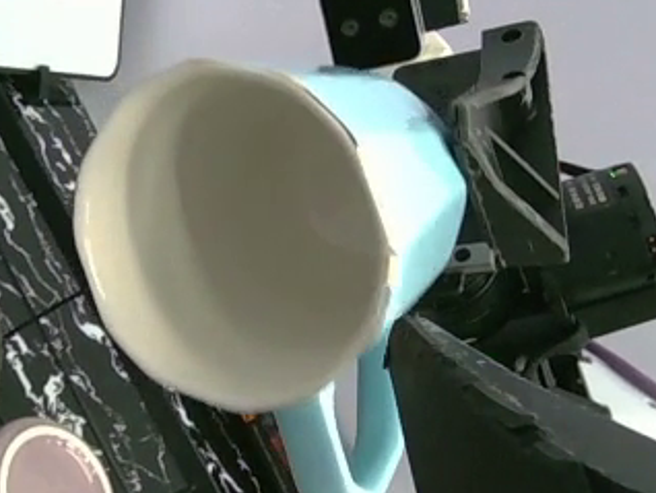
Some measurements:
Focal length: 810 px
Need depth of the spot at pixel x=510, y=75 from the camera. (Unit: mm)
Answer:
Depth: 298mm.
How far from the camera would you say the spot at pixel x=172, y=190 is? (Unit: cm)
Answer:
That's 20.0cm.
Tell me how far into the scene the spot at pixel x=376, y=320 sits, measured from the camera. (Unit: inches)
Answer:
Estimated at 6.9in.
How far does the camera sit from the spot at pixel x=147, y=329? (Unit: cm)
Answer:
Its depth is about 19.7cm.
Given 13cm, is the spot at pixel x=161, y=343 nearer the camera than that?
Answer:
Nope.
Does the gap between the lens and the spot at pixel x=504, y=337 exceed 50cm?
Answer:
Nope.
